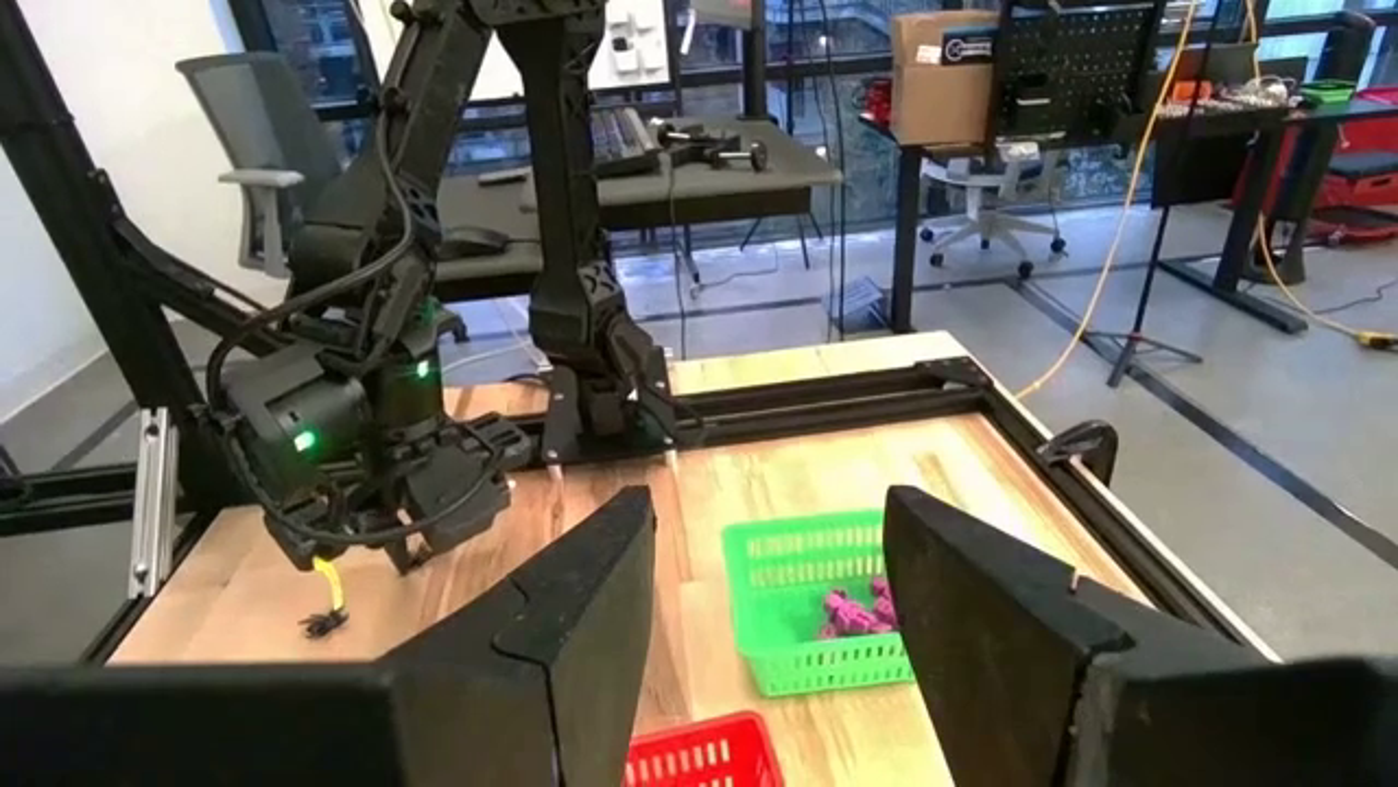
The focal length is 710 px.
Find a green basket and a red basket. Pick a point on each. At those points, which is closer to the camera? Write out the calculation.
Green basket: pixel (794, 558), depth: about 49.9 cm
Red basket: pixel (711, 753), depth: about 36.2 cm
Comparison: 36.2 < 49.9
Answer: red basket
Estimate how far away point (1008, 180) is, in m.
3.141
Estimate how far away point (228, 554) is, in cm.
58.7
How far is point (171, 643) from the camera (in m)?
0.502
